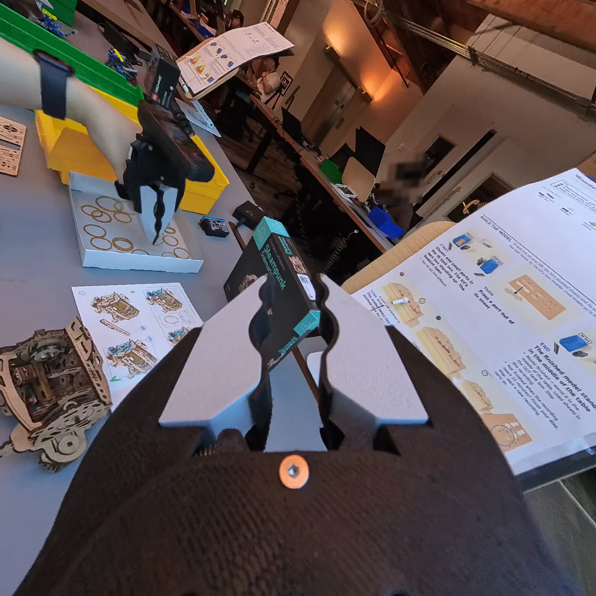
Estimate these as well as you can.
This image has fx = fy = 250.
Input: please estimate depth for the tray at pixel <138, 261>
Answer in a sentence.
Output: The depth is 38.5 centimeters.
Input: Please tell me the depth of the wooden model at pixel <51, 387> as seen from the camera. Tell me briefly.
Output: Around 21.6 centimeters.
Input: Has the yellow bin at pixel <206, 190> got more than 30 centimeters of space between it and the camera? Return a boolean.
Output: True
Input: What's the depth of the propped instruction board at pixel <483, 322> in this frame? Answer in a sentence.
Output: That's 33.4 centimeters.
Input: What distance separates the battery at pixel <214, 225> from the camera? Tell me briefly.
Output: 56.9 centimeters.
